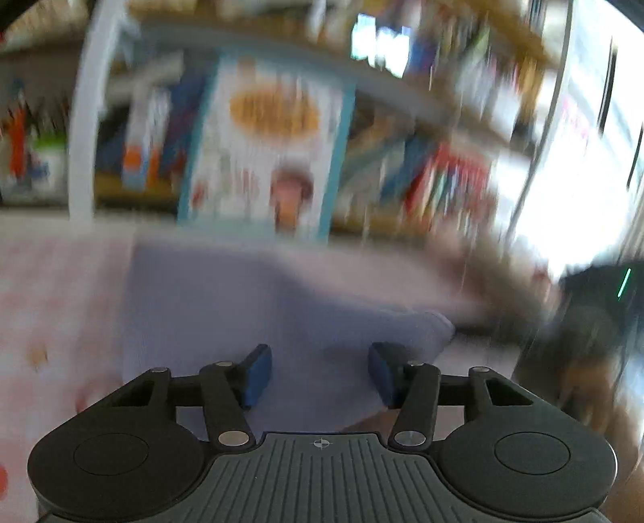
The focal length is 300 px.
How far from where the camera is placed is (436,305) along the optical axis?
42.6 centimetres

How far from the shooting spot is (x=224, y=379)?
8.5cm

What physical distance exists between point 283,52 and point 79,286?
1.598 ft

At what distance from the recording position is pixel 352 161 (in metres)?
0.549

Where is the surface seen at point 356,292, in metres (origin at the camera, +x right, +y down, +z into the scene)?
(0.044, 0.020, 0.389)

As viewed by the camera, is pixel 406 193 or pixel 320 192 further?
pixel 406 193

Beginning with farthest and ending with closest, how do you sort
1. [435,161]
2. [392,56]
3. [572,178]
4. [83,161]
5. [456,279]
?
[572,178] > [435,161] > [456,279] > [392,56] > [83,161]

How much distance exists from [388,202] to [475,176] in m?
0.270

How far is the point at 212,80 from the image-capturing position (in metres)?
0.362

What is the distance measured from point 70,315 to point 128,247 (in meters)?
0.142

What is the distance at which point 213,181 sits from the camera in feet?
1.339

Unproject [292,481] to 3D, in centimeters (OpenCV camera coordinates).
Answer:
(-0.6, 3.7, 4.5)

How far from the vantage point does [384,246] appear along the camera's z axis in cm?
57.8

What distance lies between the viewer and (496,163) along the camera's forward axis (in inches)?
26.50

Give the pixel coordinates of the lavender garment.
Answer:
(250, 314)

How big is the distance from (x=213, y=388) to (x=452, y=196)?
70.1cm

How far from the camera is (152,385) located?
0.078 metres

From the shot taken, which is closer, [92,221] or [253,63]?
[92,221]
